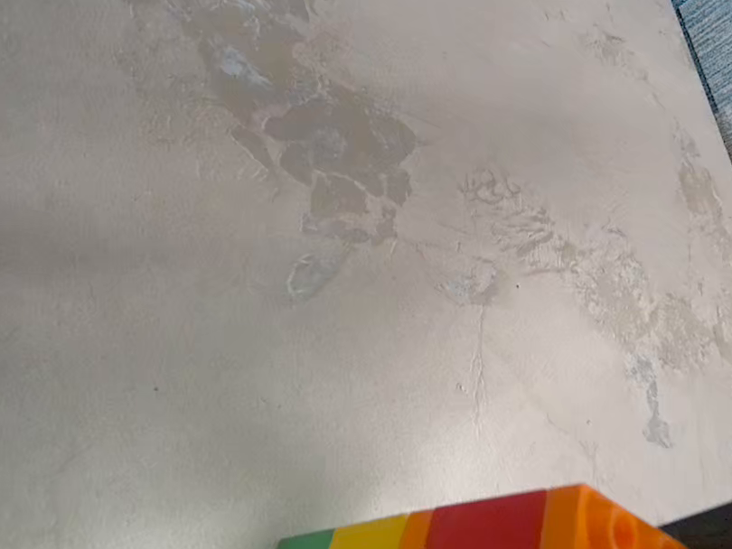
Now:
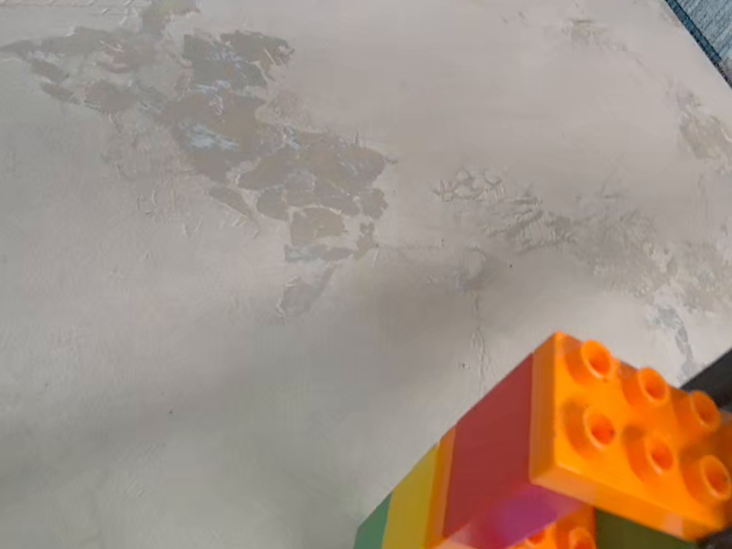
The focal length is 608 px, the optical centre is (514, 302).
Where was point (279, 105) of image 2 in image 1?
[319, 46]
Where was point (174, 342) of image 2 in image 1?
[170, 305]
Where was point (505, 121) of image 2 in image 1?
[532, 126]
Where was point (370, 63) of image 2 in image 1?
[415, 24]
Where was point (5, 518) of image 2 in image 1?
out of view
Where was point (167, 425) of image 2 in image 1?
[150, 404]
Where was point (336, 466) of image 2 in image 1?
[324, 480]
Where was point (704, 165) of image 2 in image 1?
[693, 218]
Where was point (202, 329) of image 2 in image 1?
[203, 294]
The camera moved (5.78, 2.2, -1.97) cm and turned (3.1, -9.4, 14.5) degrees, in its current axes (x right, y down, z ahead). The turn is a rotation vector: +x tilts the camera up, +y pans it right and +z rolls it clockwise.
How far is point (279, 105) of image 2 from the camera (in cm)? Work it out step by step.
Same point in image 1: (319, 46)
Lens distortion: small, but non-square pixels can throw off triangulation
Estimated depth ≈ 32.7 cm
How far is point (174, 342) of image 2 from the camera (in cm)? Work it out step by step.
Same point in image 1: (170, 305)
Lens distortion: small
With the camera's turn undone = (170, 305) rotated by (-3.1, 9.4, -14.5) degrees = (304, 405)
Disparity in x = 304 - 174 = 130 px
Pixels from centre = 304 - 514 = -210 px
Depth = (focal length × move right - pixels from centre × move ahead) / disparity = (608 × 5.78 - (-210) × (-1.97)) / 130 = (3514.24 - 413.7) / 130 = 3100.54 / 130 = 23.9 cm
